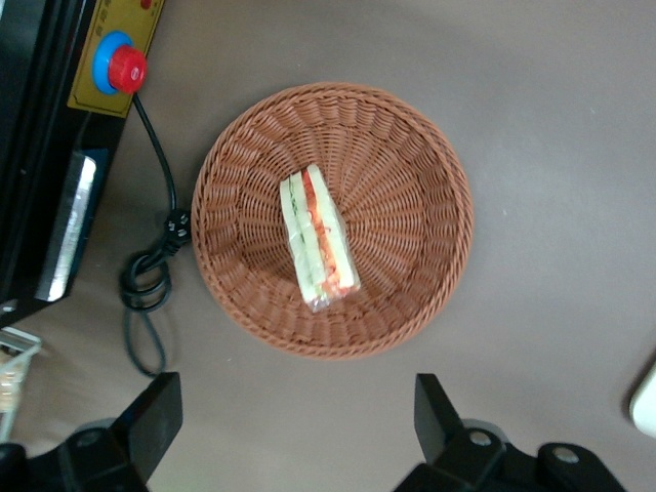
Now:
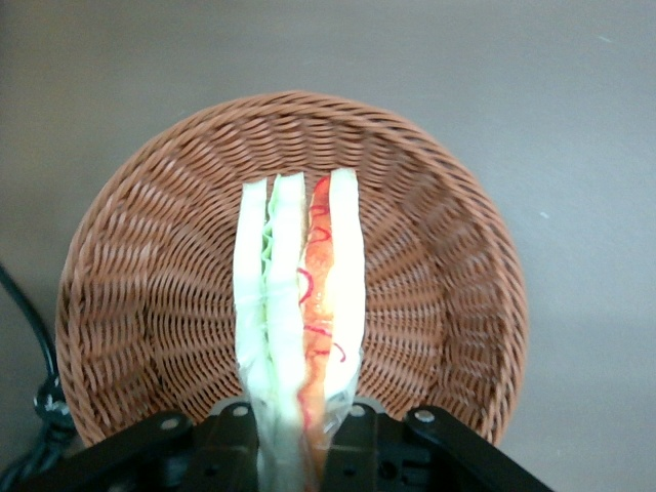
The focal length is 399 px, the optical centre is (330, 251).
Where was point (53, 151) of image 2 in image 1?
[205, 62]
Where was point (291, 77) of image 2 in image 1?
[379, 64]
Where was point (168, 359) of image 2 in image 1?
[247, 224]
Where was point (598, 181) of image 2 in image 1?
[546, 202]
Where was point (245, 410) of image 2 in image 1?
on the gripper
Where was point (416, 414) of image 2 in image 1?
on the gripper
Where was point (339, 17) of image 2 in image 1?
[426, 32]
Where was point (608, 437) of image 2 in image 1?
[485, 349]
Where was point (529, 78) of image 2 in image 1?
[533, 120]
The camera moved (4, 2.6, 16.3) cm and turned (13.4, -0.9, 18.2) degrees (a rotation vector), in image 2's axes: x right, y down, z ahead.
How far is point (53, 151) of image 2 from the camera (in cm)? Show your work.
Match in image 1: (205, 62)
Lens distortion: small
With the camera's turn undone = (205, 62) rotated by (-13.4, 0.9, -18.2) degrees = (185, 209)
Parallax in x = 185 - 53 = 132 px
Pixels from centre = 185 - 330 = -145 px
Depth = (focal length * move right - pixels from centre * move ahead) / parallax = (399 * 4 - (-145) * 16.3) / 132 = (1596 - (-2363.5)) / 132 = 3959.5 / 132 = 30.0 cm
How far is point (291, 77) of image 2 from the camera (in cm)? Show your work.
Match in image 1: (379, 64)
Lens distortion: small
With the camera's turn undone = (379, 64) rotated by (-13.4, 0.9, -18.2) degrees = (339, 161)
Parallax in y = 161 - 77 = 84 px
Pixels from centre = 161 - 251 = -90 px
Depth = (focal length * move down - pixels from centre * move ahead) / parallax = (399 * 2.6 - (-90) * 16.3) / 84 = (1037.4 - (-1467)) / 84 = 2504.4 / 84 = 29.8 cm
